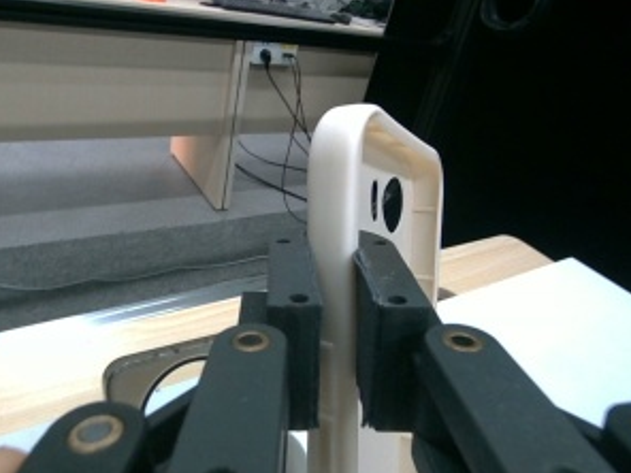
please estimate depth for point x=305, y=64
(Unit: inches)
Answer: 64.6 inches
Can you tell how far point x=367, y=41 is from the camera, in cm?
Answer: 130.2 centimetres
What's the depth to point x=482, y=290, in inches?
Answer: 22.1 inches
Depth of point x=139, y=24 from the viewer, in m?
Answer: 1.021 metres
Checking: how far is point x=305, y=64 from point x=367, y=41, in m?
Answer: 0.388 metres
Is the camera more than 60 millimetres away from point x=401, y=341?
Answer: Yes
